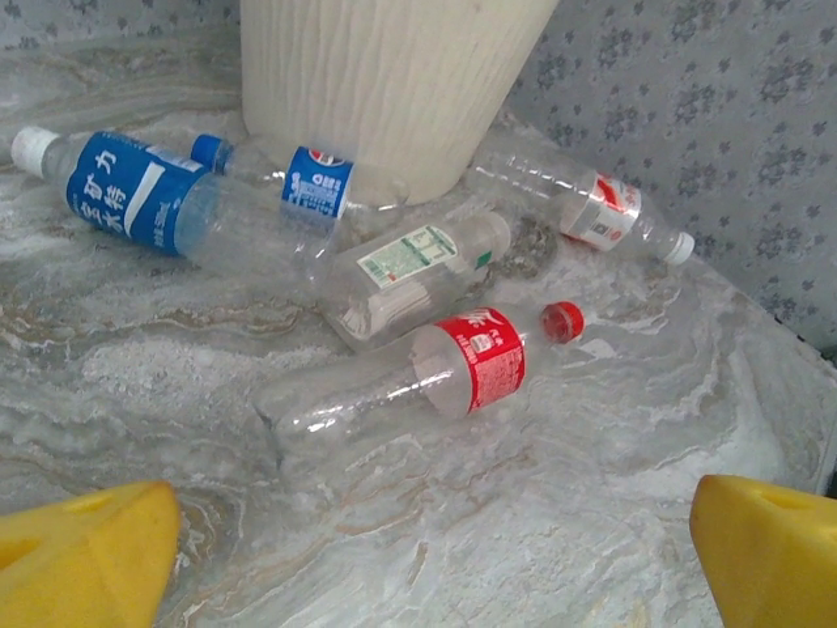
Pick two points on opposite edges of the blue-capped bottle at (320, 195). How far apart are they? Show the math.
Real size ≈ 16.5 cm
Opposite edges: (191, 155), (401, 220)
Size in pixels = sqrt((401 - 191)^2 + (220 - 155)^2) = 220 px
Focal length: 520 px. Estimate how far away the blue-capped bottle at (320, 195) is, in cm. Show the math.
Distance = focal length * real size / size in pixels = 520 * 16.5 / 220 = 39.0 cm
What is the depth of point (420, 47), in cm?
32.5
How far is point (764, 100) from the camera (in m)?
0.536
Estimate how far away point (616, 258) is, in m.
0.518
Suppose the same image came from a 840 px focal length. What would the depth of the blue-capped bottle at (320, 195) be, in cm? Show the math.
Distance = focal length * real size / size in pixels = 840 * 16.5 / 220 = 63.0 cm
